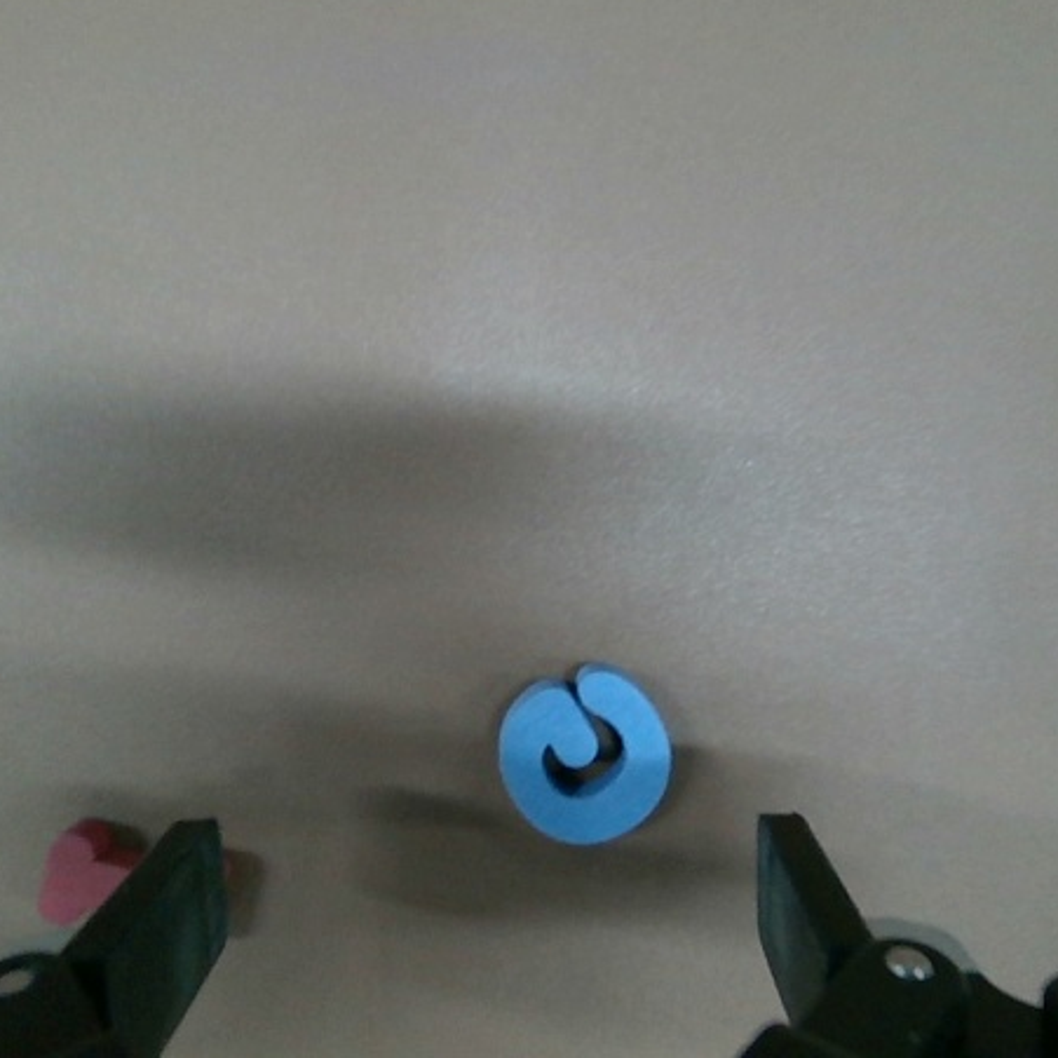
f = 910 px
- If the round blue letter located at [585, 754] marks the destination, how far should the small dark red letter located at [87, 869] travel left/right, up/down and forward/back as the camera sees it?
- 9 cm to the right; 2 cm up; 0 cm forward
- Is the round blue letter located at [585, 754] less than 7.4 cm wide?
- Yes
